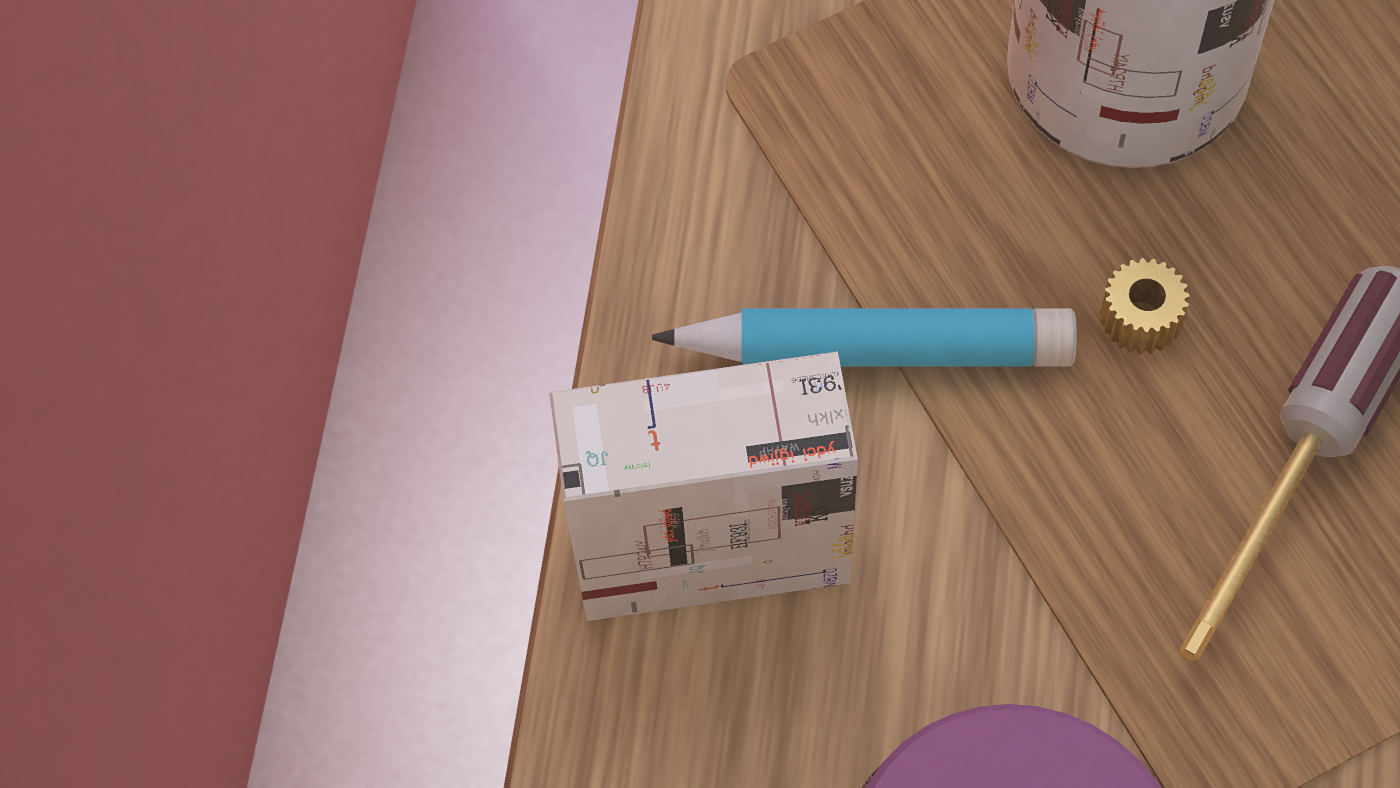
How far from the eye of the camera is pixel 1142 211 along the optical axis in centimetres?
77.5

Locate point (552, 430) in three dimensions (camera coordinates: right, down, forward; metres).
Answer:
(-0.082, 0.020, 1.441)

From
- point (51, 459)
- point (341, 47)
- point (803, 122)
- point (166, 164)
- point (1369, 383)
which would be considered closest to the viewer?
point (1369, 383)

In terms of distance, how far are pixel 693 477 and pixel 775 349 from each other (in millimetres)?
102

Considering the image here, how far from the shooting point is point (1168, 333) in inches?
29.48

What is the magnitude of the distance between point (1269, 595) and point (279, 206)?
701 mm

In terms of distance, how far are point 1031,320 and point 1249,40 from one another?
10.1cm

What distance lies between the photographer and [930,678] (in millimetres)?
715

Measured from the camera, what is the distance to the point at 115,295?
41.37 inches

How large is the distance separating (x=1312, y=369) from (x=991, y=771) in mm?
195

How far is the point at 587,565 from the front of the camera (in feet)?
2.257

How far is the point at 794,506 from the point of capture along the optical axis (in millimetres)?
672

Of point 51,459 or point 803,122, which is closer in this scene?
point 803,122

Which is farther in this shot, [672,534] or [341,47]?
[341,47]

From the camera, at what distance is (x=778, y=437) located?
2.143 feet

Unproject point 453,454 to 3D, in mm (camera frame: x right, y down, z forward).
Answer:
(-137, 34, 1437)

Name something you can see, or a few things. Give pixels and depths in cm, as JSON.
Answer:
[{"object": "screwdriver", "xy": [1322, 415], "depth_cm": 71.8}, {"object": "marker", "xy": [888, 336], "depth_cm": 74.1}]

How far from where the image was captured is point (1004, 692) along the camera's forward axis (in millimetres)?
713
